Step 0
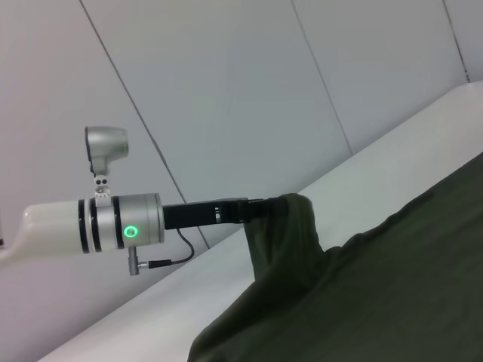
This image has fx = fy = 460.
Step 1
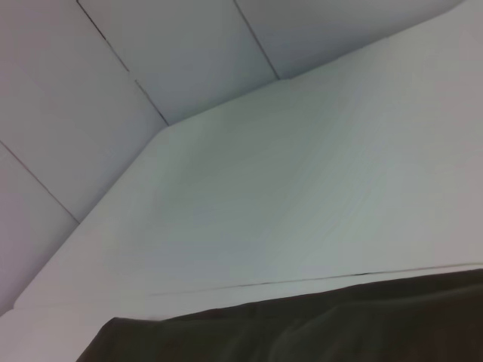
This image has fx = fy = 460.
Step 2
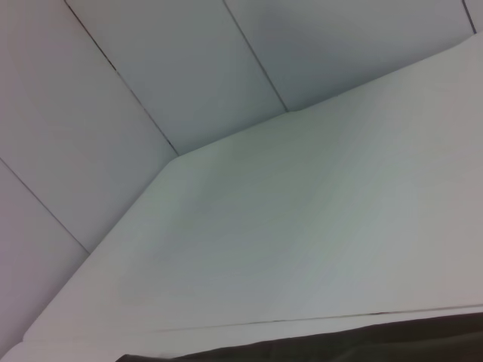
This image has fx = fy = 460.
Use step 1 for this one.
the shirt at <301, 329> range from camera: 407 millimetres
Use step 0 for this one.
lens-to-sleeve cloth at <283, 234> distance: 553 millimetres
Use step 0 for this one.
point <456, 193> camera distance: 612 millimetres
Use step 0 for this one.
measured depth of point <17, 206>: 742 millimetres
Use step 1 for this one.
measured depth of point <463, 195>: 430 millimetres
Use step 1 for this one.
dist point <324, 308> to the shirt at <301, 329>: 28 millimetres
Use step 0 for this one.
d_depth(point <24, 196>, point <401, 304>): 300 millimetres
